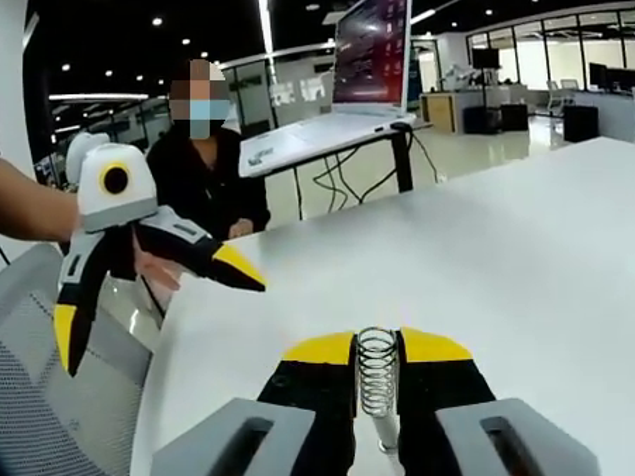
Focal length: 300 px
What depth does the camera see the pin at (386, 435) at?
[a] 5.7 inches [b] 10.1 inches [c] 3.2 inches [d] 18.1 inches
[a] 5.7 inches
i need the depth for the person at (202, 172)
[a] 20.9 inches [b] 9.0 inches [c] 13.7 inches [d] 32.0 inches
[d] 32.0 inches
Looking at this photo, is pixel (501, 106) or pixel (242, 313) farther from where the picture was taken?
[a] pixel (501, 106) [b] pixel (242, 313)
[a] pixel (501, 106)
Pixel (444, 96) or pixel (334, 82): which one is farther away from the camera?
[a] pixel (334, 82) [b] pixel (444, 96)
[b] pixel (444, 96)
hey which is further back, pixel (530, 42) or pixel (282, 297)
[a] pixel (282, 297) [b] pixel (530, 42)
[b] pixel (530, 42)
